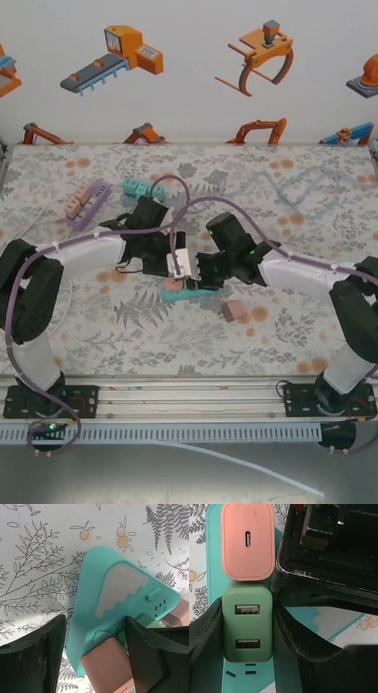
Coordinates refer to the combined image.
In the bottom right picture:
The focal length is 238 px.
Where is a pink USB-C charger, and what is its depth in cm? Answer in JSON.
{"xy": [248, 539], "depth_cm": 12.0}
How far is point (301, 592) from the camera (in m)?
0.133
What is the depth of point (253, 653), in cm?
12.0
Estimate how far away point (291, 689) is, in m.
0.062
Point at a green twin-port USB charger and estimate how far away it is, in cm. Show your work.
Position in the image: (247, 626)
Endpoints: (246, 584), (247, 663)
Size in pixels = sqrt((247 - 246)**2 + (663 - 584)**2) = 79 px
Actual size ~ 4.0 cm
Distance from the camera = focal length * actual size / size in pixels = 238 * 4.0 / 79 = 12.1 cm
